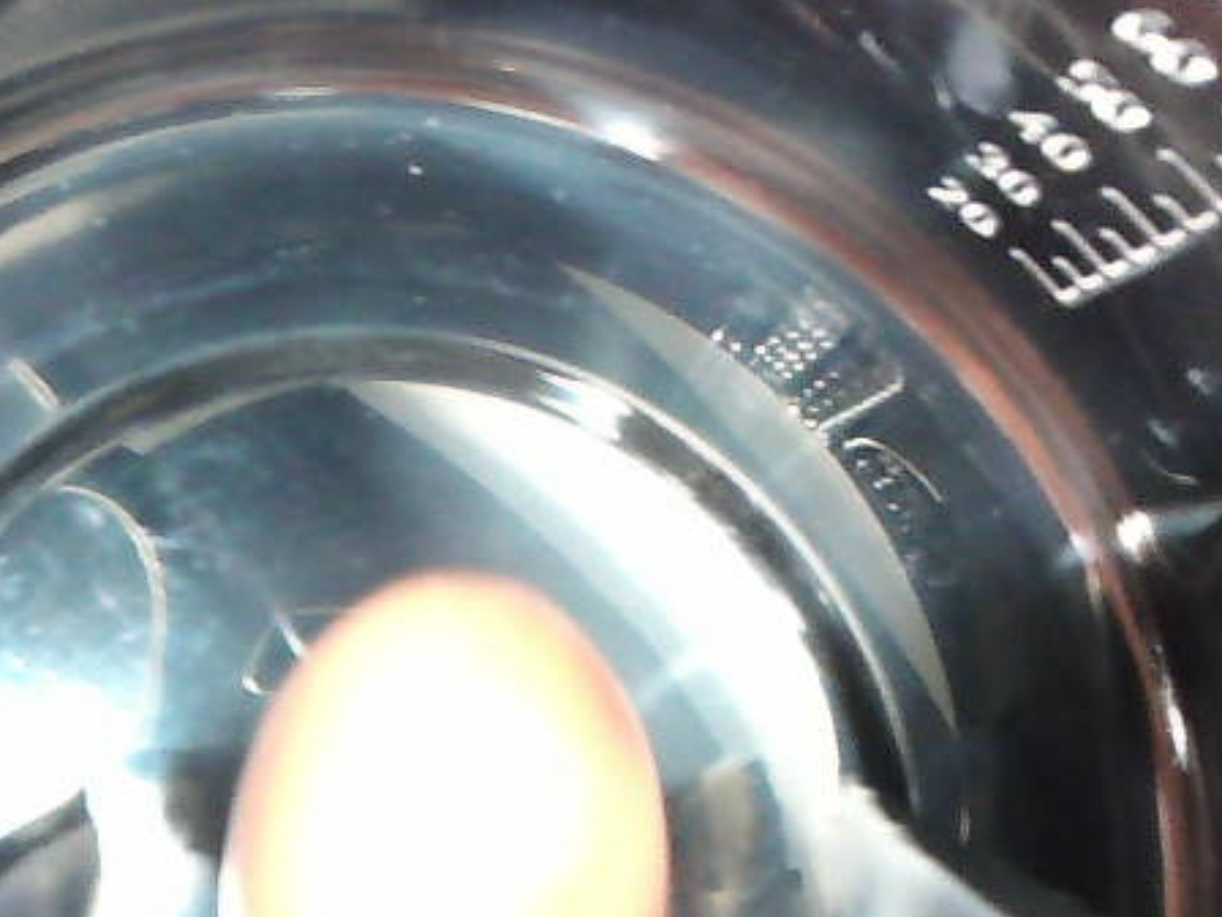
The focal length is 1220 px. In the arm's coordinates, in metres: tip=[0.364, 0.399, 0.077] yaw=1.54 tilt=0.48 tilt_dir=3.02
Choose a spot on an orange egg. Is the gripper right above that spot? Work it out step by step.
Orange egg: pixel (450, 866)
Going straight down, the gripper lands at: (469, 812)
Offset right in the picture ≈ -0.003 m
Offset up in the picture ≈ -0.002 m
Picture right, in the arm's axes = (cos(yaw), sin(yaw)) = (cos(1.54), sin(1.54)) = (0.031, 1.000)
Picture up, in the arm's axes = (-sin(yaw), cos(yaw)) = (-1.000, 0.031)
Move = offset right × picture right + offset up × picture up = -0.003 × (0.031, 1.000) + (-0.002) × (-1.000, 0.031) = (0.002, -0.003) m
Target = tip + move = (0.364, 0.399) + (0.002, -0.003) = (0.366, 0.396) m
Length of the move = √(0.002² + (-0.003)²) = 0.004 m
Lined up (within 0.02 m)? 0.004 < 0.02, so yes
